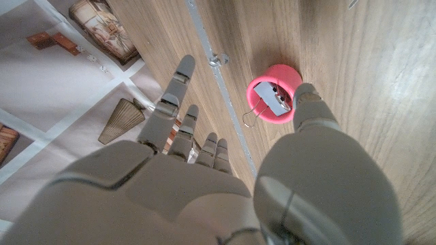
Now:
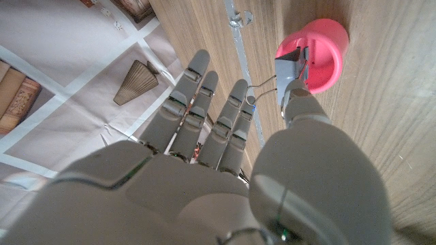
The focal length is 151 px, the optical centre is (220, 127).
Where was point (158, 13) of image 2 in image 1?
[143, 55]
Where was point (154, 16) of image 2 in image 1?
[140, 58]
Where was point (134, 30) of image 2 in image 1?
[120, 72]
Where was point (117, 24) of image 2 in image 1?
[103, 68]
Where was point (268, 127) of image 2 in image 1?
[256, 152]
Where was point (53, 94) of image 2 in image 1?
[32, 140]
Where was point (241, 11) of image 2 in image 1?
[218, 53]
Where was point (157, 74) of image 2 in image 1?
[143, 109]
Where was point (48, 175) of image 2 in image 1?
hidden
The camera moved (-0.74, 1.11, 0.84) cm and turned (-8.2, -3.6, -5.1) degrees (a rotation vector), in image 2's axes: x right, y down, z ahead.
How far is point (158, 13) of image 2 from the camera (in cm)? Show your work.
In image 1: (143, 55)
Lens distortion: small, but non-square pixels can throw off triangulation
Depth ≈ 37.9 cm
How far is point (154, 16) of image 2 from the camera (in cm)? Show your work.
In image 1: (140, 58)
Lens distortion: small, but non-square pixels can throw off triangulation
Depth ≈ 39.5 cm
